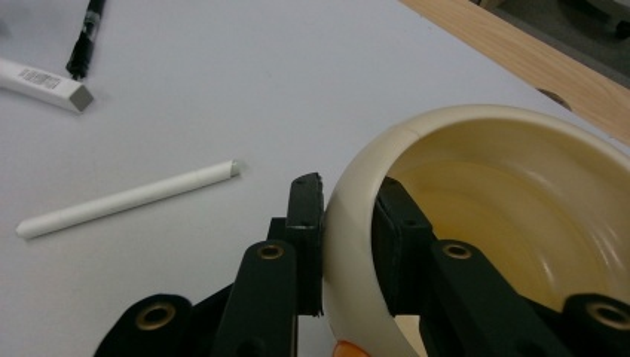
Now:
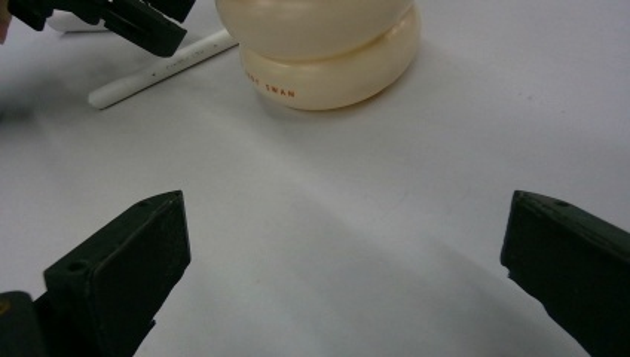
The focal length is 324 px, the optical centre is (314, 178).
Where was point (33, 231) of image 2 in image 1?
out of view
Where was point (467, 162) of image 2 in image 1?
out of view
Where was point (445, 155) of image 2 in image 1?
out of view
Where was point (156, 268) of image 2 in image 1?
on the gripper
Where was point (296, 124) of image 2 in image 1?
hidden
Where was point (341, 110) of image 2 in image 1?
hidden
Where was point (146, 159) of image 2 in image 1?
[68, 335]
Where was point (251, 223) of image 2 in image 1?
out of view
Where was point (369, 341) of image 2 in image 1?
out of view
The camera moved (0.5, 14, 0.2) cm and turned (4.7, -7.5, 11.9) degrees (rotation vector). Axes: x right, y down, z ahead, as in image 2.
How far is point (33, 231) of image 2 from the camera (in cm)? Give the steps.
Same point in image 1: out of view, so can't triangulate
Depth ≈ 17.5 cm
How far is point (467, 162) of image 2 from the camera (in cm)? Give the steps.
Same point in image 1: out of view, so can't triangulate
Depth ≈ 14.4 cm
